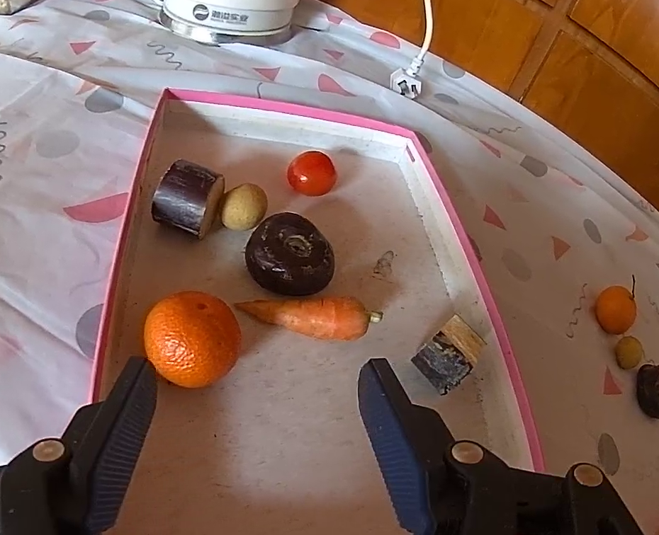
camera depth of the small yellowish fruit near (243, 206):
21.4 centimeters
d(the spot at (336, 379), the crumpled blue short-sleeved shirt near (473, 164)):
Can't see any crumpled blue short-sleeved shirt
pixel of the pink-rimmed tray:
(502, 349)
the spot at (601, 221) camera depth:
40.8 centimeters
